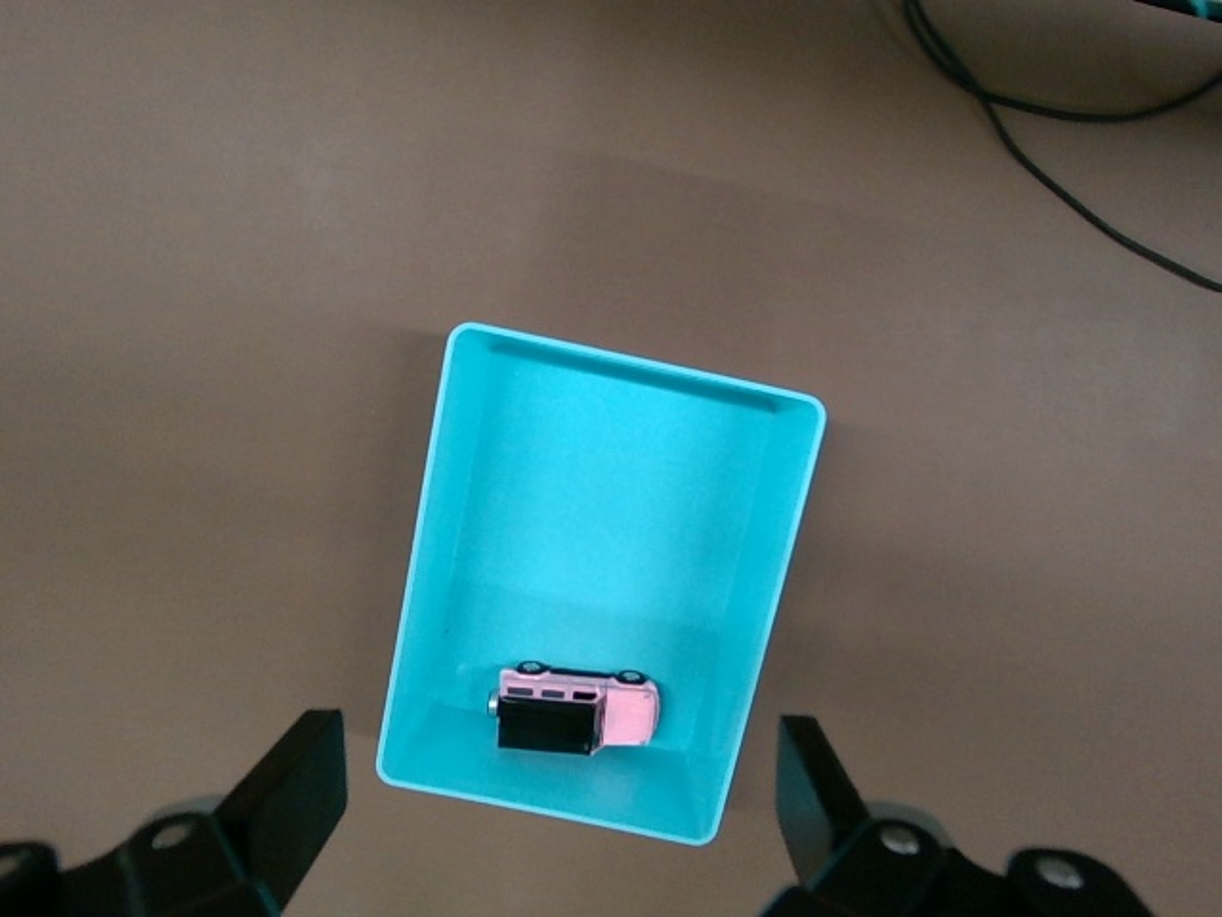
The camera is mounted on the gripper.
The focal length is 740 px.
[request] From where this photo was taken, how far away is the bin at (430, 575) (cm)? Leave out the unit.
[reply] 52.9
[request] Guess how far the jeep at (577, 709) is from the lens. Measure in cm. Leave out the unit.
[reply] 55.1
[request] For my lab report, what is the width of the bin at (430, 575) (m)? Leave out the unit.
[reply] 0.243
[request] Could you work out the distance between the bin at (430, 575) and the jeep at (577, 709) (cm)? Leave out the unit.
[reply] 14.8
